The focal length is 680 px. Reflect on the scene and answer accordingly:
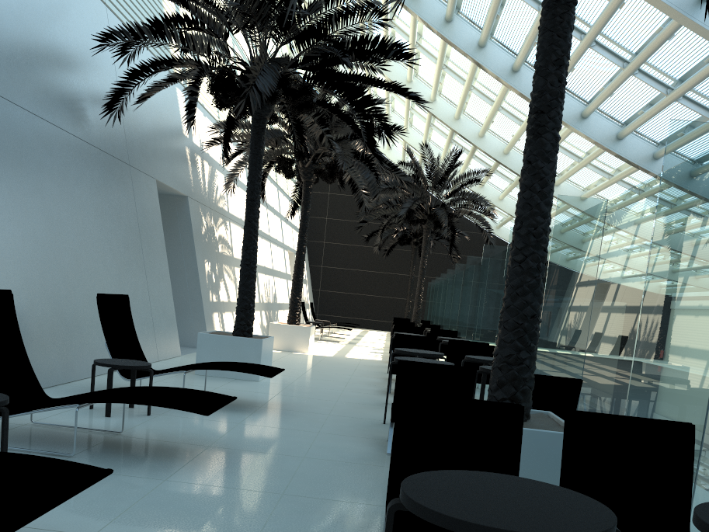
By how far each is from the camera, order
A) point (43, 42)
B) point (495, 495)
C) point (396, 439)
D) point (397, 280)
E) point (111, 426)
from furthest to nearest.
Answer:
point (397, 280)
point (43, 42)
point (111, 426)
point (396, 439)
point (495, 495)

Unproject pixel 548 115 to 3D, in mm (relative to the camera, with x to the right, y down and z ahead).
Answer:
(1335, -1015, 4925)

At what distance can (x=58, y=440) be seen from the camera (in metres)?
5.28

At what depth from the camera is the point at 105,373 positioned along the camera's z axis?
30.5 ft

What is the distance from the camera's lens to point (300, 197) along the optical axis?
60.4 feet

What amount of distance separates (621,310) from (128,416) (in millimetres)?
4789

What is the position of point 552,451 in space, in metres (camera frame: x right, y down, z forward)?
(1.29, 1.20, 4.29)

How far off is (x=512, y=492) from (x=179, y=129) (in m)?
14.0

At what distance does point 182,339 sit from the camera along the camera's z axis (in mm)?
14689

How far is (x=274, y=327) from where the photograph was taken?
16.3 metres

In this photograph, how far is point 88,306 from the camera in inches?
361

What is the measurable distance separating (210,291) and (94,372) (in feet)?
28.7

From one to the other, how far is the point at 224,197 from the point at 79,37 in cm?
797

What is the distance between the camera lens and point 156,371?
26.8 ft

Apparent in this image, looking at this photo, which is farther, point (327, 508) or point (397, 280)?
point (397, 280)

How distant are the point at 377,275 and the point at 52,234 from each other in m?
27.3

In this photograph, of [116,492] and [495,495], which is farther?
[116,492]

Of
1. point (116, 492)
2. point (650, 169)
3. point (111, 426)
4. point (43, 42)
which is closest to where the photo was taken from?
point (116, 492)

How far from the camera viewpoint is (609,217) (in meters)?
7.02

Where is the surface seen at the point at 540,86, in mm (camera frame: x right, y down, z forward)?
(1282, -1216, 4981)

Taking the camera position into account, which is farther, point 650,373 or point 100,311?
point 100,311

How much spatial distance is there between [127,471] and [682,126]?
4.27 meters

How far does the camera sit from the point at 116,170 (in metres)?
11.0
